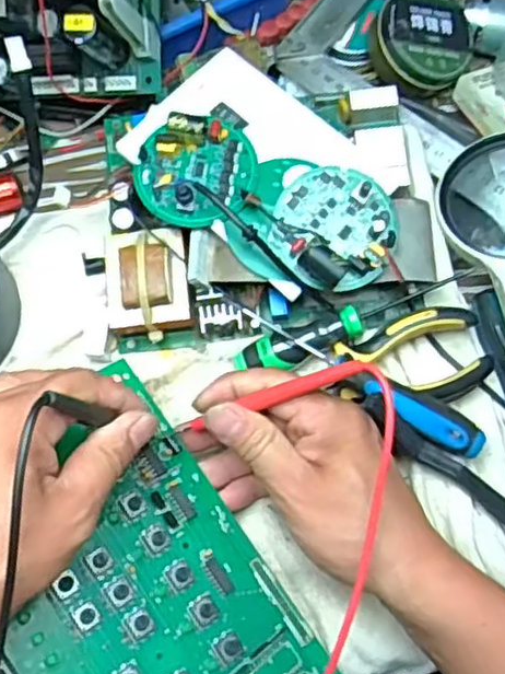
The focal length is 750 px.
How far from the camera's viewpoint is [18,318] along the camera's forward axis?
18.70 inches

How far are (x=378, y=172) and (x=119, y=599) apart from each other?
279 millimetres

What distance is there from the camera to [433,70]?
0.481 m

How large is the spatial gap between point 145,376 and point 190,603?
5.45 inches

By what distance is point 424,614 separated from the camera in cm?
34.7

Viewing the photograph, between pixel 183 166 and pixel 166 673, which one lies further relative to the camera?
pixel 183 166

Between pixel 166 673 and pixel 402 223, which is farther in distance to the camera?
pixel 402 223

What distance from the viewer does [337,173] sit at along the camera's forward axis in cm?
43.3

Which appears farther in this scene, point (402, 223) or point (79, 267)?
point (79, 267)

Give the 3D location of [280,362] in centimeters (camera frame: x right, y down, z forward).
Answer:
(1.6, 1.5, 43.1)

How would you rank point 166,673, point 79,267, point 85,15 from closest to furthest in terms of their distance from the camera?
point 166,673 < point 85,15 < point 79,267

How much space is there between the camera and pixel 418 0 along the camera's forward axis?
48.4 centimetres

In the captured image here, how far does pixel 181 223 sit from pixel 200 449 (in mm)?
130

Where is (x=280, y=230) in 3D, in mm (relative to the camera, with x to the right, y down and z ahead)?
(16, -61, 429)

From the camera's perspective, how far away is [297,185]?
43.4cm

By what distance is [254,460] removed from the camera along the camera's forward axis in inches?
14.77

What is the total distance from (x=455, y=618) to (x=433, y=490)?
3.17 inches

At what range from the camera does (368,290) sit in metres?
0.451

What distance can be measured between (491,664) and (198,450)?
0.182 m

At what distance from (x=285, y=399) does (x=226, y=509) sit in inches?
2.91

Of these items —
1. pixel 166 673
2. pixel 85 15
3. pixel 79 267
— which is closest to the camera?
pixel 166 673

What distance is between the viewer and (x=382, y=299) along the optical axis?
454mm

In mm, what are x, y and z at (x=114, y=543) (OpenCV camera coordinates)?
(-68, 103, 371)
